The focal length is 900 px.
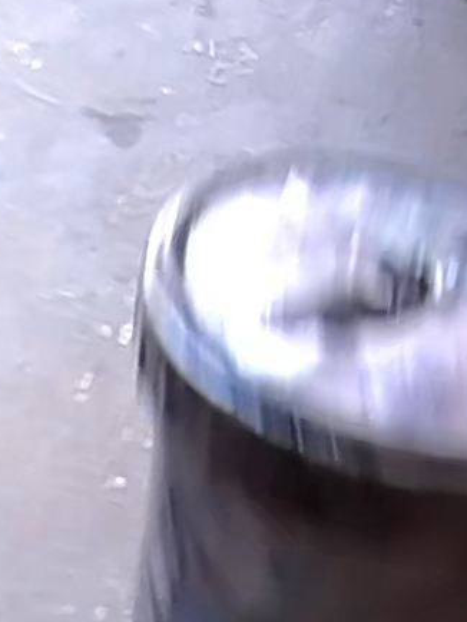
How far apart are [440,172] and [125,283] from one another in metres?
0.362

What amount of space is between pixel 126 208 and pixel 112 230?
0.097 ft

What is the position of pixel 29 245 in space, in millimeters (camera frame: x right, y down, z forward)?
(-219, -68, 1024)

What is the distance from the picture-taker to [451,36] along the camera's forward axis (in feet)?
3.484

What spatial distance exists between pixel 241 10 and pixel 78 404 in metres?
0.517

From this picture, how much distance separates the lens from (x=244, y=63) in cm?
108.7

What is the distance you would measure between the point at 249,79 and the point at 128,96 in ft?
0.467

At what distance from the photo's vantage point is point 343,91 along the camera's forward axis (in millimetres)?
1057

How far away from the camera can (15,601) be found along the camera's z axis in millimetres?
830

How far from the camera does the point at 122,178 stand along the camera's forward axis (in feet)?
3.435

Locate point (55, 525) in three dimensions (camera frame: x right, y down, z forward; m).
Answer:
(-0.167, 0.203, 0.858)

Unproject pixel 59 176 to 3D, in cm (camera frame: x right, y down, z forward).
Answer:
(-19.3, -14.7, 106.5)

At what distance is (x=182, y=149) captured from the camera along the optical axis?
3.445 feet

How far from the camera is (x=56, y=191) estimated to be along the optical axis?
105.8 centimetres

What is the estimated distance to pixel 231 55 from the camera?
1091 millimetres

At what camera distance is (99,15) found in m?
1.146
